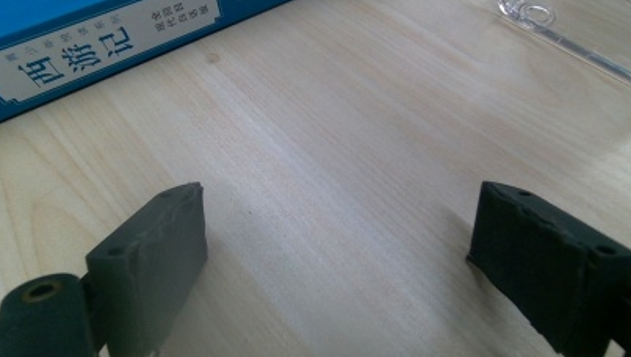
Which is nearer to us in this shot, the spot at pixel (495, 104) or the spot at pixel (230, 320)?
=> I'd say the spot at pixel (230, 320).
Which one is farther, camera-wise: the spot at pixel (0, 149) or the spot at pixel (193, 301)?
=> The spot at pixel (0, 149) is more distant.
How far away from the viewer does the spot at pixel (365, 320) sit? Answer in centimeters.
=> I'd say 9.5 centimeters.
